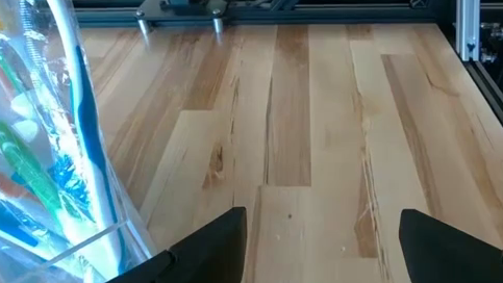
<question>Tool tip moves 2 inches along its heading. Still short of the bag at 30,136 afterwards? Reply YES or NO.</question>
<answer>YES</answer>
<question>Should you shift left or right to be lined up with the bag at 30,136? Tell me briefly.</question>
<answer>Left, that's it.</answer>
